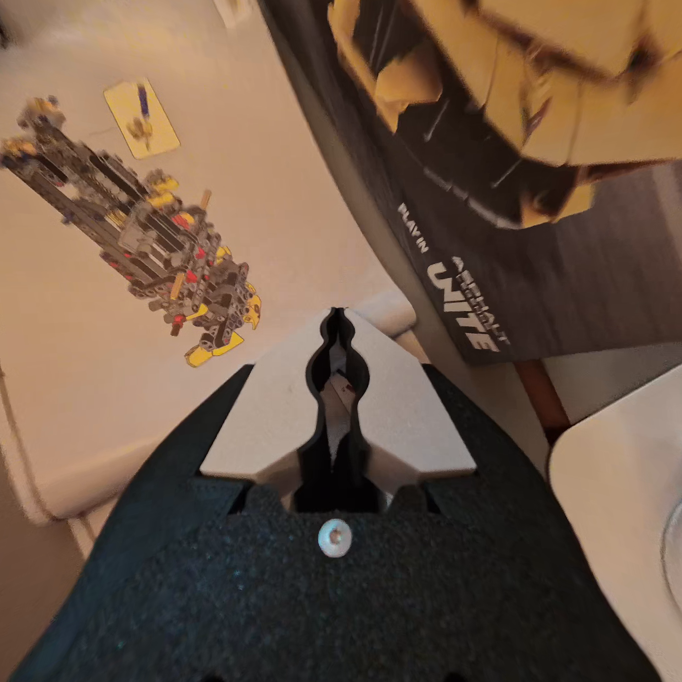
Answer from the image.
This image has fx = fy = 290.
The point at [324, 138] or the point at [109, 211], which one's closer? The point at [109, 211] is closer to the camera.
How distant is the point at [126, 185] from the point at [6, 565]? About 18.7 centimeters apart.
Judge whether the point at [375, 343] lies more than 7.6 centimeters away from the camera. Yes.
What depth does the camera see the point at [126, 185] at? Depth: 15.3 centimeters.
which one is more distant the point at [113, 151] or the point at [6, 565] The more distant is the point at [113, 151].
